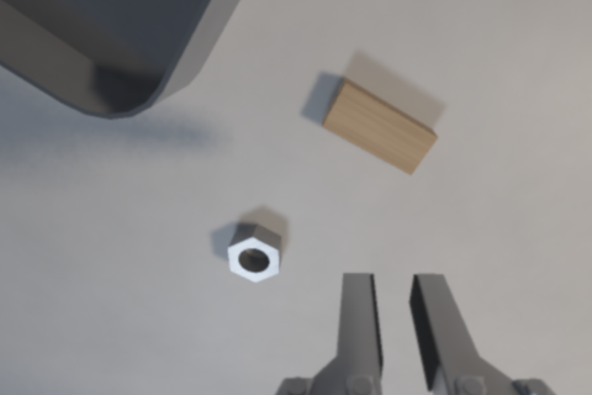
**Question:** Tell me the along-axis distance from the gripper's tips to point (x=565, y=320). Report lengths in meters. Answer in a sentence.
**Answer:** The along-axis distance from the fingertips to point (x=565, y=320) works out to 0.110 m.

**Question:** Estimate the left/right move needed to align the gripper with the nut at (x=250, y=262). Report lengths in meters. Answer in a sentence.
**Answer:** The arm's lateral step to align the jaws with the nut at (x=250, y=262) is 0.080 m left.

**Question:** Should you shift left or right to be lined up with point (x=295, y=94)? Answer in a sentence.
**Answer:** The side of the gripper that point (x=295, y=94) is on is the left.

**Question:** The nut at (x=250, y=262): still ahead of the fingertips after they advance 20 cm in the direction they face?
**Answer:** no

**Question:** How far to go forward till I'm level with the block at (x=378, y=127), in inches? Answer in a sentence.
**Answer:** To be level with the block at (x=378, y=127), the gripper must still advance 3.9 in.

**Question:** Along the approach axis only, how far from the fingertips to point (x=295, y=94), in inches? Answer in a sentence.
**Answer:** The approach depth from the fingertips to point (x=295, y=94) is about 4.5 in.

